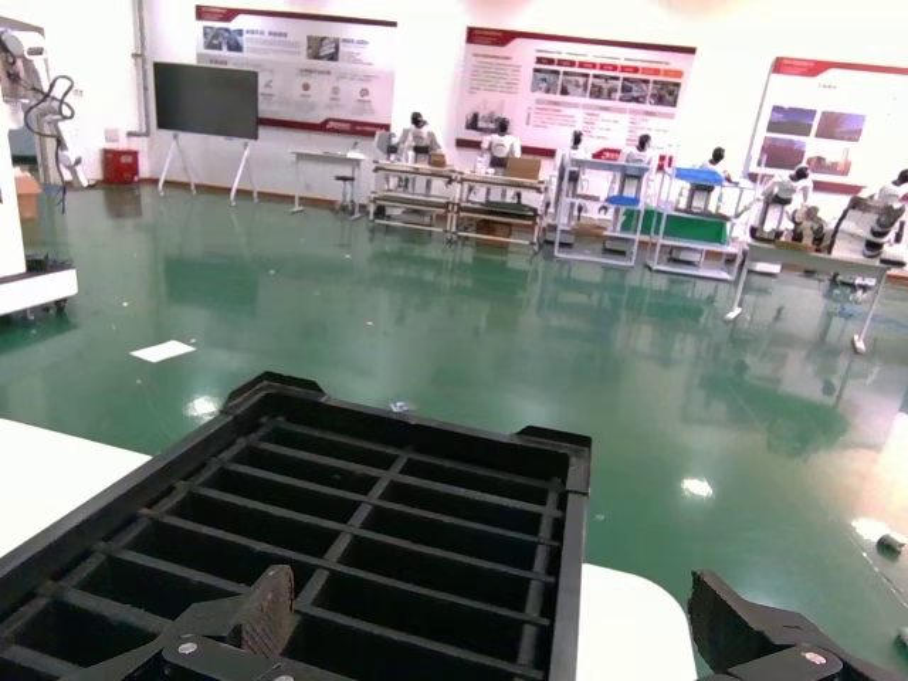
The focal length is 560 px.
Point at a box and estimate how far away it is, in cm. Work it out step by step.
Location: (525, 169)
Edge pixels: (505, 168), (541, 168)
Span in the image = 541 - 505 = 36 px
True span ≈ 40.3 cm
Distance from the camera = focal length · true span / span in the image = 560 · 40.3 / 36 = 626.9 cm
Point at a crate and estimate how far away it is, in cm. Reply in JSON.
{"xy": [427, 535], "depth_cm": 43.2}
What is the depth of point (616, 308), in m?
4.729
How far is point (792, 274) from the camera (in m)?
6.920
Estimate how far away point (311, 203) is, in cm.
767.1
